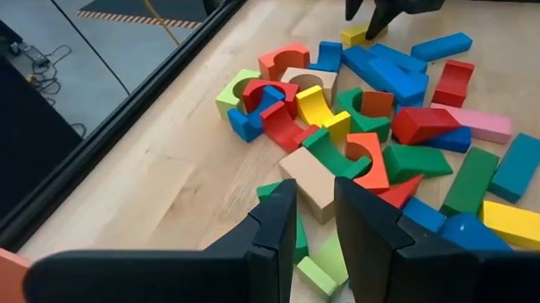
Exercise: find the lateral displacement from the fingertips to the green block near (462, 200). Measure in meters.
Right: 0.133 m.
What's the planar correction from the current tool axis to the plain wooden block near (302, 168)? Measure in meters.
Right: 0.002 m, down: 0.050 m.
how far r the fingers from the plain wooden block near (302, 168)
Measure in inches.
5.7 in.
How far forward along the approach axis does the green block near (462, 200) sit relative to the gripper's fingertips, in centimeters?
11.0 cm.
